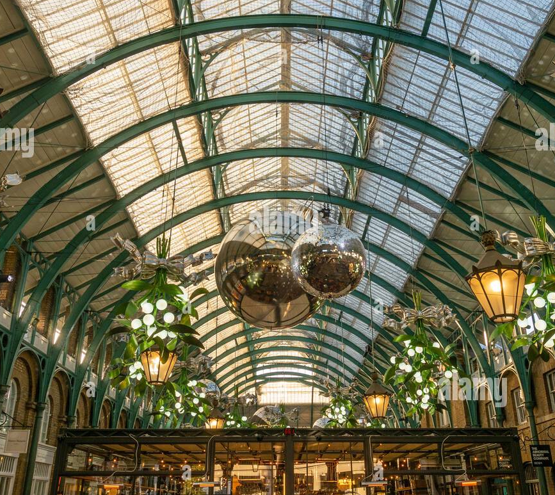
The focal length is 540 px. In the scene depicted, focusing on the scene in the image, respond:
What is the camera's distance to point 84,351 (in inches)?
950

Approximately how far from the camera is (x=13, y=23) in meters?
11.4

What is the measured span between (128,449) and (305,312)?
13559mm

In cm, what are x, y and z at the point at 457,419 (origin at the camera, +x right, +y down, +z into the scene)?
(914, 872, 2704)

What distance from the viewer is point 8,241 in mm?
14375

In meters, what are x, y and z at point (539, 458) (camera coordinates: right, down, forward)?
(6.25, 5.02, 12.64)

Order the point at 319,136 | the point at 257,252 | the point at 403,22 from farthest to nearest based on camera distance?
the point at 319,136
the point at 403,22
the point at 257,252

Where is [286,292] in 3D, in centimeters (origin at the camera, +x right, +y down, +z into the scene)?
(5, 27, 321)

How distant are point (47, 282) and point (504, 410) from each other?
17.8 meters

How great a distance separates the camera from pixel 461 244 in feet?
66.2

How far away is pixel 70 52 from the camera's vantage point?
12754mm

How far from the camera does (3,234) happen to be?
1436 centimetres

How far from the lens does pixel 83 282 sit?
72.0 ft

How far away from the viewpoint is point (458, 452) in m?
15.6

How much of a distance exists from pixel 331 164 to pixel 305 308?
1844 cm

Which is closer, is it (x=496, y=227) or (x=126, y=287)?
(x=126, y=287)

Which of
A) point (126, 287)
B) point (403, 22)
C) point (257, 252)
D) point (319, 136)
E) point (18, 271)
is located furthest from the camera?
point (319, 136)

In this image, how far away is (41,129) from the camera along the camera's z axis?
13464 millimetres

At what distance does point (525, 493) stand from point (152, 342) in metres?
9.39

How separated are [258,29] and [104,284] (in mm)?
12570

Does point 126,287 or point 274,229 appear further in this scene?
point 126,287

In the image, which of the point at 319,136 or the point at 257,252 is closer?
the point at 257,252

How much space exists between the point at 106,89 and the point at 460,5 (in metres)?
9.19
